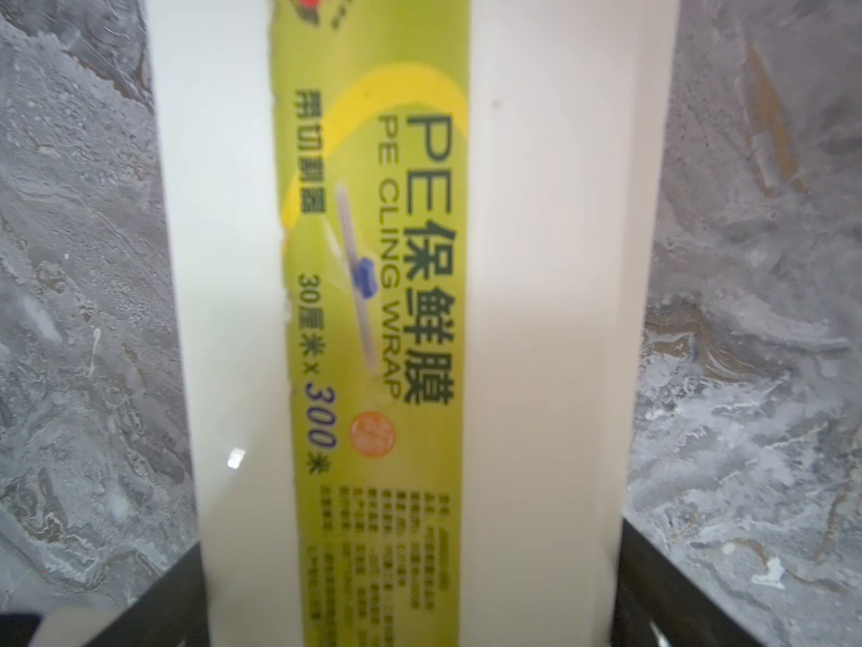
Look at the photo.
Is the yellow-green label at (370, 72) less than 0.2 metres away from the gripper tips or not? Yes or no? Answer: Yes.
